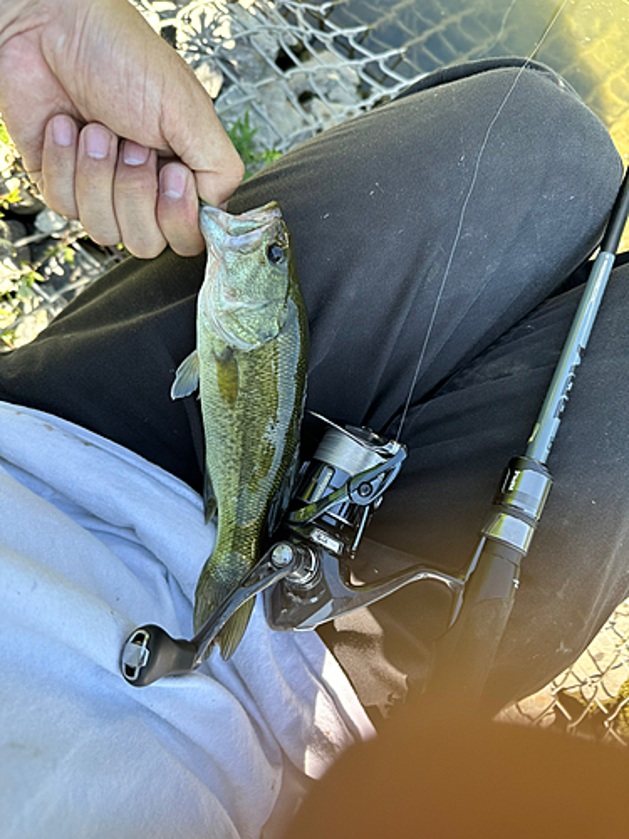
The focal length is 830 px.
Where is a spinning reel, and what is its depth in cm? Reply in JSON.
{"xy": [302, 556], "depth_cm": 42.1}
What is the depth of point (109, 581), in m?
0.411
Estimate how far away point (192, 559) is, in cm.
44.0
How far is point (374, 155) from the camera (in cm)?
48.0
